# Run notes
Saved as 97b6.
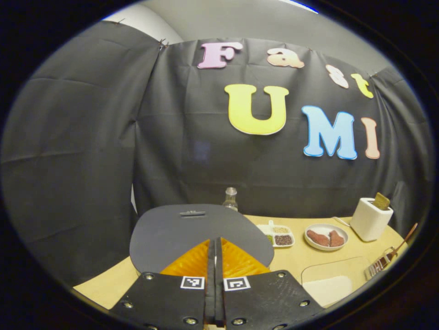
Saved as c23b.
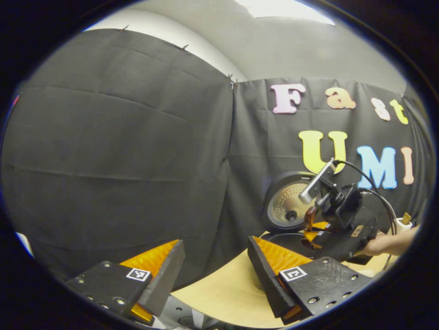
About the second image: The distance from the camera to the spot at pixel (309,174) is 43.8 centimeters.
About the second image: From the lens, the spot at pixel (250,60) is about 233.8 centimeters away.
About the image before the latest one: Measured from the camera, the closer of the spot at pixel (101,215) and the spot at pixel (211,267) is the spot at pixel (211,267).
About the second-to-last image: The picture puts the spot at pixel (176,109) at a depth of 77.8 centimeters.
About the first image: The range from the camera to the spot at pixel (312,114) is 64.9 centimeters.
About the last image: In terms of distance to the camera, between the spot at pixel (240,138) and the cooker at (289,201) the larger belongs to the spot at pixel (240,138).
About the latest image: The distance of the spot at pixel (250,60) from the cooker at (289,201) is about 329.6 centimeters.
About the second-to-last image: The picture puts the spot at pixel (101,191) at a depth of 57.2 centimeters.
